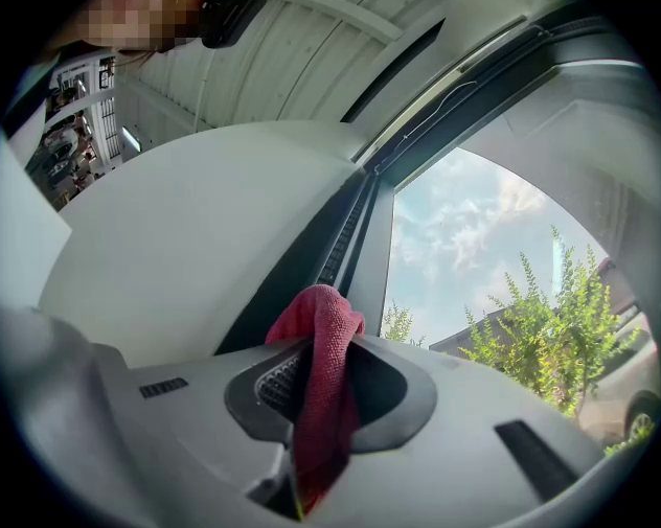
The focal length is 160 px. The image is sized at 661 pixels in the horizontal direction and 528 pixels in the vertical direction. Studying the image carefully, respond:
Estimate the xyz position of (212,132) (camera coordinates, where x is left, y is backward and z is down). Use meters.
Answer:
(0.196, -0.177, -0.215)

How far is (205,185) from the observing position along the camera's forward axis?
14.7cm

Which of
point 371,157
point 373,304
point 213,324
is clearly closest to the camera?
point 213,324

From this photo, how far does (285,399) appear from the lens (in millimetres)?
67

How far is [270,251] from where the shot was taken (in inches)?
6.74

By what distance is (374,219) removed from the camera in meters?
0.25

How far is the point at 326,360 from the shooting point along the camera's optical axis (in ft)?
0.27

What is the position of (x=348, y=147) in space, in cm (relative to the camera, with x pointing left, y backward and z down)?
(-6.7, -50.7, -43.6)

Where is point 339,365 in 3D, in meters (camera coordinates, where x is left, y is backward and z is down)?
(-0.005, -0.083, 0.059)

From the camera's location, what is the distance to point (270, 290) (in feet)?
0.49

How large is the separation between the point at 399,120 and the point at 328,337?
1.631 ft

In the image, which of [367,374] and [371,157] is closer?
[367,374]

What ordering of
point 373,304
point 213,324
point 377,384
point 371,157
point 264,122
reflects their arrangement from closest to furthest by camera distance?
point 377,384
point 213,324
point 373,304
point 264,122
point 371,157

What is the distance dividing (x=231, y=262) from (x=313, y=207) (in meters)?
0.15

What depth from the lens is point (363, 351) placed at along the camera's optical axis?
0.266 feet

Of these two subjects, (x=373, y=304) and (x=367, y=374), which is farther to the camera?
(x=373, y=304)

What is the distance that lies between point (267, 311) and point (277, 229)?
101 millimetres

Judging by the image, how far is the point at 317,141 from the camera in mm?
375

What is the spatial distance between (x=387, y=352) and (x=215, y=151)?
30.4 centimetres

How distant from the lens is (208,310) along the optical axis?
4.46 inches

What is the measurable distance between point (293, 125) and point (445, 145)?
1.337 ft

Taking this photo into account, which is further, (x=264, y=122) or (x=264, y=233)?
(x=264, y=122)

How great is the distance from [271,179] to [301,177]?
0.07 meters
